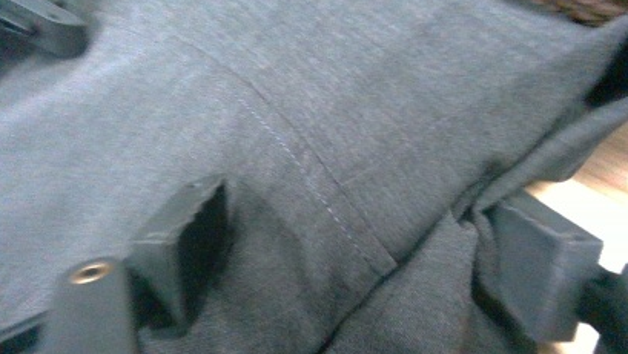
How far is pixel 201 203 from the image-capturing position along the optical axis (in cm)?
8.0

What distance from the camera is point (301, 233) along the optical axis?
0.314ft

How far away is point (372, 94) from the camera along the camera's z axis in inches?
4.52

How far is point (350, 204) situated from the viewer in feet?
0.311

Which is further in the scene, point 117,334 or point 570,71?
point 570,71

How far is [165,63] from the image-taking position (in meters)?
0.167

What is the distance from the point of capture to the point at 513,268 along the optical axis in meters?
0.075

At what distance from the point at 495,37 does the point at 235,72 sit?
0.101 meters

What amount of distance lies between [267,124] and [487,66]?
7.5 cm

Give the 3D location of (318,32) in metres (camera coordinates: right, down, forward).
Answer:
(0.002, -0.063, 0.145)

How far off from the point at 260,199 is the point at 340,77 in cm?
5.5

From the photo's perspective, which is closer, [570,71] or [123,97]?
[570,71]

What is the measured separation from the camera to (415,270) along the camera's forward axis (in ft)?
0.280

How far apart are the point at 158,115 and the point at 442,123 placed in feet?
0.391

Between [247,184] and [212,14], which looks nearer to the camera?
[247,184]

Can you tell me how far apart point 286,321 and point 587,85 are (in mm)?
104

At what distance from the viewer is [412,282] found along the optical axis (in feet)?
0.276

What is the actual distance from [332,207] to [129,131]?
0.109 metres

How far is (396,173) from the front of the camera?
95mm

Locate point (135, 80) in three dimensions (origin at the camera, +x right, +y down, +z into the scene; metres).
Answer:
(-0.090, -0.049, 0.168)

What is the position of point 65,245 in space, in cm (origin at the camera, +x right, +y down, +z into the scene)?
(-9.5, 2.6, 12.7)

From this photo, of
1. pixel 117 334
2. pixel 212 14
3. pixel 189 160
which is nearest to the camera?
pixel 117 334

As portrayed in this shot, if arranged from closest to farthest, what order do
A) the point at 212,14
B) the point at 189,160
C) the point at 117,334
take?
the point at 117,334
the point at 189,160
the point at 212,14
